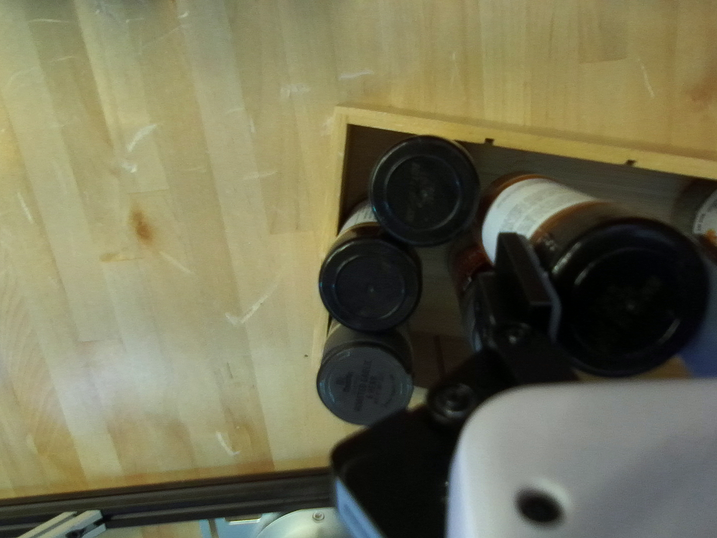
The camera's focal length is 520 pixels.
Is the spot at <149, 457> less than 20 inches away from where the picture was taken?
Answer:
Yes.
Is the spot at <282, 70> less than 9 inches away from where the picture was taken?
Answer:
No.
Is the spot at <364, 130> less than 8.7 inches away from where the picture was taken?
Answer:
No.
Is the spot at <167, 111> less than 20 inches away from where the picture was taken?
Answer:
Yes.
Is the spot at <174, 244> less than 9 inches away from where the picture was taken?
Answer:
No.
